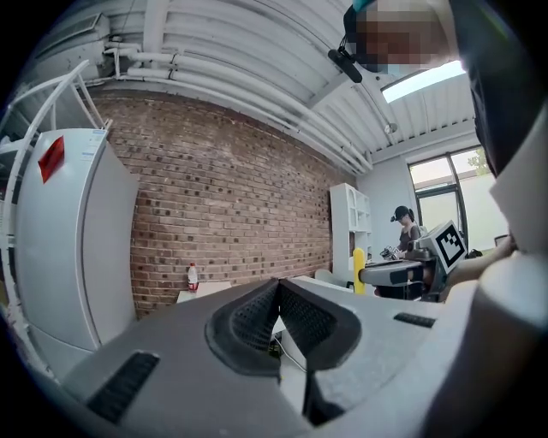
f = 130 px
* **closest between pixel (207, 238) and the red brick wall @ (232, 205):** pixel (207, 238)
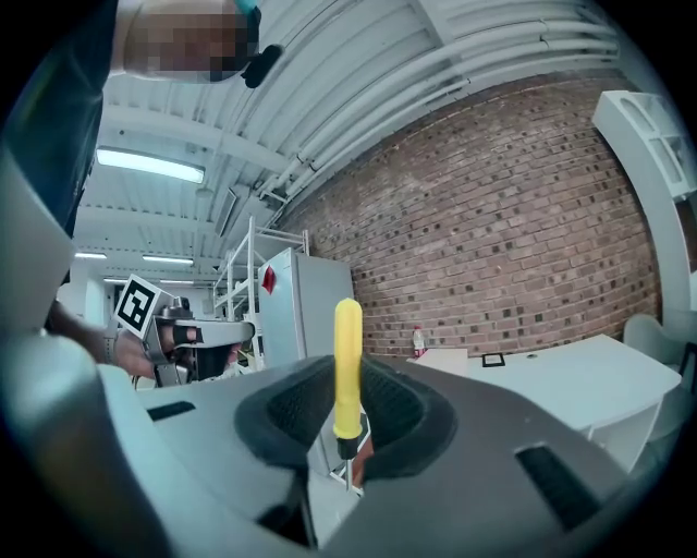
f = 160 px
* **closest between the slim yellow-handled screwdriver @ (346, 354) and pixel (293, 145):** the slim yellow-handled screwdriver @ (346, 354)
